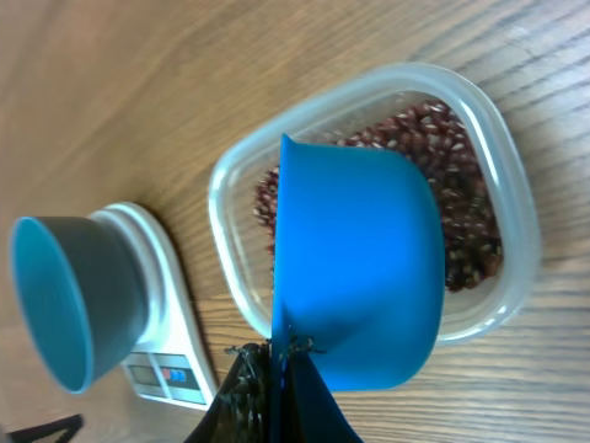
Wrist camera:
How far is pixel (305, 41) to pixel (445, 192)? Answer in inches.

approx 5.7 inches

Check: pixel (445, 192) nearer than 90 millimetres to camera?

no

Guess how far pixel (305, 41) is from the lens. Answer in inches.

Approximately 10.2 inches.

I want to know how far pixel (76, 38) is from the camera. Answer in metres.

Pixel (76, 38) sits about 0.440 metres away.

